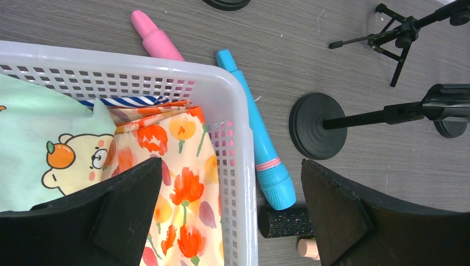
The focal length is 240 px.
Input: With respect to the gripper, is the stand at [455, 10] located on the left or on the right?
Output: Going by the photo, right.
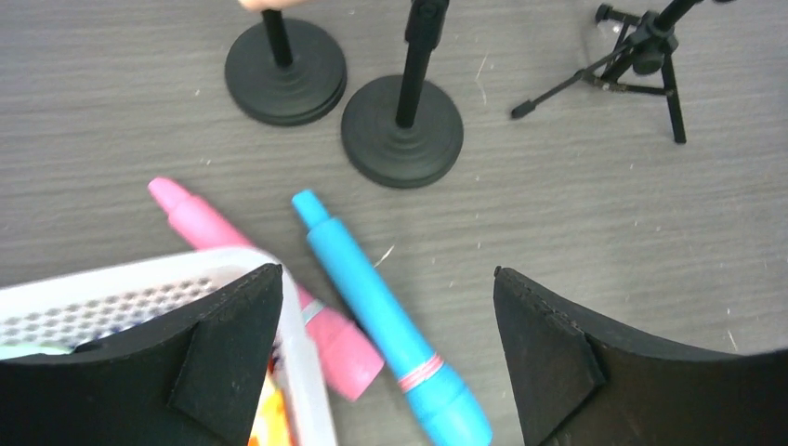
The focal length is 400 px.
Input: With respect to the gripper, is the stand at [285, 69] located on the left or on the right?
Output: Going by the photo, left.
